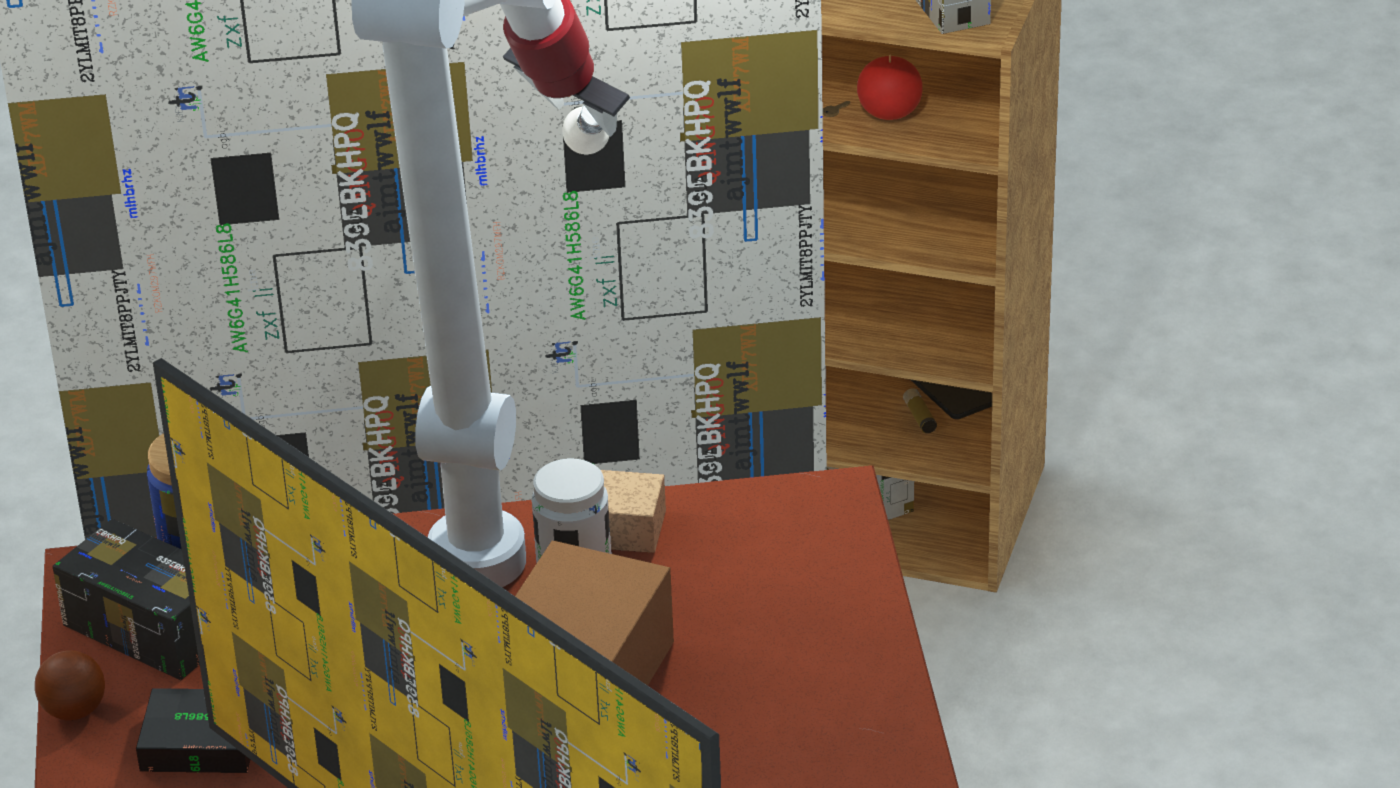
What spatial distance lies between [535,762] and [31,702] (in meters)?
2.032

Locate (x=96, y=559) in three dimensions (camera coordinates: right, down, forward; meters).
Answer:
(-0.504, 0.138, 2.903)

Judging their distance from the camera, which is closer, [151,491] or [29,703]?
[151,491]

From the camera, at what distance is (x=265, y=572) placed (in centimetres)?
252.6

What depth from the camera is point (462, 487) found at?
290.5cm

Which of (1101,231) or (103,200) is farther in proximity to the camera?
(1101,231)

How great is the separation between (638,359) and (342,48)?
1.515 feet

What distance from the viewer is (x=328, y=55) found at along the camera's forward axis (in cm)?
318.0

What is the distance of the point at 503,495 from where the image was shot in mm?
3509

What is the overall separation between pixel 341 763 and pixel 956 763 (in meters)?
1.650

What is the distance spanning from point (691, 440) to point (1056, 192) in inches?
66.98

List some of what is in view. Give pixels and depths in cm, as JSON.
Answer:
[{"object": "box", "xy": [183, 736], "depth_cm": 278.4}, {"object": "jar", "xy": [570, 506], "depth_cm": 288.8}]

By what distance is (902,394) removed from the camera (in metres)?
4.420

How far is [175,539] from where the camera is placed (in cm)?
292.9

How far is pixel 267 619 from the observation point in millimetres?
2559

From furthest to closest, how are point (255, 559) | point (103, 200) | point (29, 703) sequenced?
point (29, 703) > point (103, 200) > point (255, 559)

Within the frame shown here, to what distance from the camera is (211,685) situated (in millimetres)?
2684

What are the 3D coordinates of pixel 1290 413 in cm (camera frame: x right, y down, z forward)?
(78.8, 2.6, 463.8)
